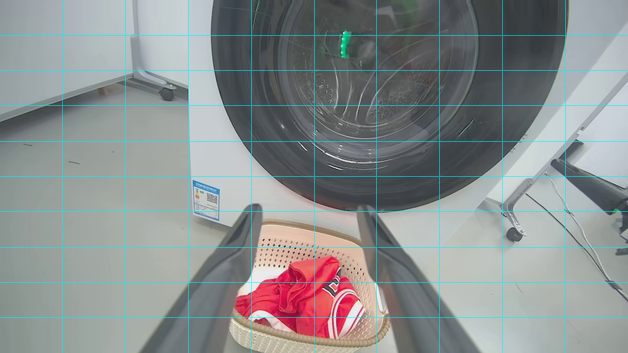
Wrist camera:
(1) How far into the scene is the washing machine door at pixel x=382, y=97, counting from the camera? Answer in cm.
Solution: 40.3
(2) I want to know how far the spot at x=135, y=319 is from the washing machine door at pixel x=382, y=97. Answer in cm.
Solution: 57.9
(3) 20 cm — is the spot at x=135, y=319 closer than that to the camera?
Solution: no
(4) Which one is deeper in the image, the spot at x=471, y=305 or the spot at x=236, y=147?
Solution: spot at x=471, y=305
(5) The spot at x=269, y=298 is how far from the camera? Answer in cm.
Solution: 42.7
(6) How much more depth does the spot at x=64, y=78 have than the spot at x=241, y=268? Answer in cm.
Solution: 65.2
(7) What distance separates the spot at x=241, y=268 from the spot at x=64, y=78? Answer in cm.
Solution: 110.7
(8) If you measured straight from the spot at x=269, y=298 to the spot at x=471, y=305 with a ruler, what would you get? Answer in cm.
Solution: 59.0
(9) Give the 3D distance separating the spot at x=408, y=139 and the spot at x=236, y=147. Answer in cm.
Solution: 32.1
